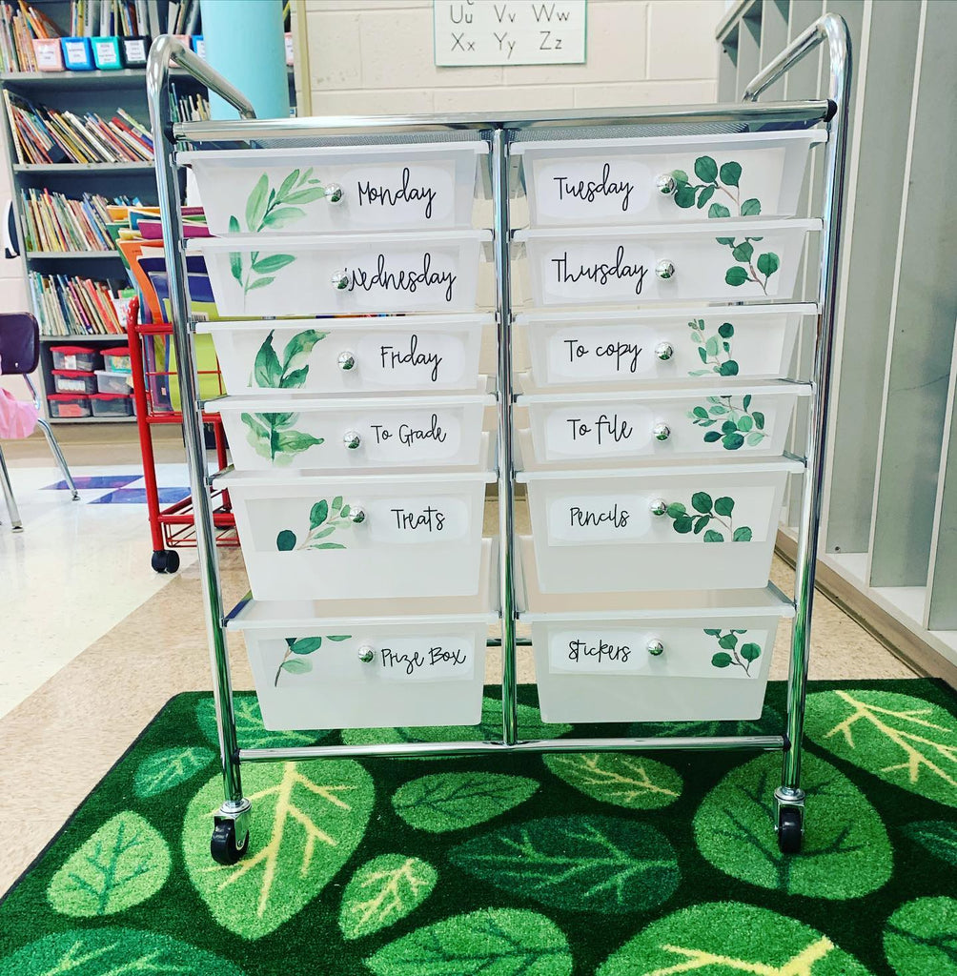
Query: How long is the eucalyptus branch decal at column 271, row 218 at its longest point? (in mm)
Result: about 130 millimeters
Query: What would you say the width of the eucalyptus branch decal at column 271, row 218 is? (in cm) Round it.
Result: about 7 centimeters
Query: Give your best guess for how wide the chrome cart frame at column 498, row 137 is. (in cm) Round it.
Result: about 64 centimeters
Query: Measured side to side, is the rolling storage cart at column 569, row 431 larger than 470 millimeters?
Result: yes
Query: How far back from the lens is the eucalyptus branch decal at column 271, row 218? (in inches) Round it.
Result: about 45 inches
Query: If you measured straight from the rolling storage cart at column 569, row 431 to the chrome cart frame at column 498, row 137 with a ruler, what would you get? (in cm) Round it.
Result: about 29 centimeters
